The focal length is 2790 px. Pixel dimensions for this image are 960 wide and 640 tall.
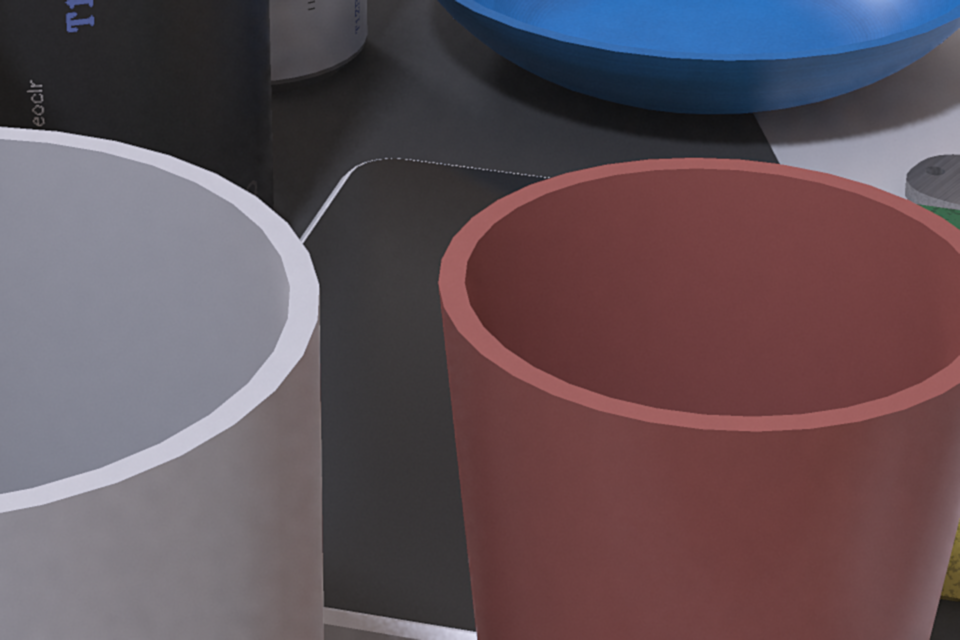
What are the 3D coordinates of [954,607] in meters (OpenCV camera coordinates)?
(0.073, 0.044, 0.429)

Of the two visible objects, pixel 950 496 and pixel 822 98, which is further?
pixel 822 98

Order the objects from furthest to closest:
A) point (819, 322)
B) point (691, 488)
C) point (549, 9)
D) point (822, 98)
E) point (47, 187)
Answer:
point (549, 9) → point (822, 98) → point (819, 322) → point (47, 187) → point (691, 488)

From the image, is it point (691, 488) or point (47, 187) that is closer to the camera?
point (691, 488)

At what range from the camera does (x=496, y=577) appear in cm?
32.4

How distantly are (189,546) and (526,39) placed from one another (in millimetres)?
303

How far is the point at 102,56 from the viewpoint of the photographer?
0.470m

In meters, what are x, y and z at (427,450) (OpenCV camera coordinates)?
(-0.008, 0.021, 0.451)

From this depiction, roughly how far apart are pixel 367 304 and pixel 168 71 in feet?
0.177

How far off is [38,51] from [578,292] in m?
0.151

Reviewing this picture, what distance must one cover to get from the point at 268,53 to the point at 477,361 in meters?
0.214

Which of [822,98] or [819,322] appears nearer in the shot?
[819,322]

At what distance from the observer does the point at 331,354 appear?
47.7 cm

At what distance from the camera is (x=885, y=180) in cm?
56.0

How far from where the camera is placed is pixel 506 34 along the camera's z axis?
22.00 inches

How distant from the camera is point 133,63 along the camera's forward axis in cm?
47.3

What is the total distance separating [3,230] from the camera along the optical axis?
323mm

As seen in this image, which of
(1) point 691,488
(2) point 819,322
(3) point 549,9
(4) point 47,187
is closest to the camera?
(1) point 691,488

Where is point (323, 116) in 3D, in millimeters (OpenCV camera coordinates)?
(-33, -42, 580)

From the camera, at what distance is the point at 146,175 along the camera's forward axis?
313 mm

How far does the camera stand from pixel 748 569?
0.304 meters

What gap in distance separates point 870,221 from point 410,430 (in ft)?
0.433

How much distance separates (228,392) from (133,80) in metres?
0.168
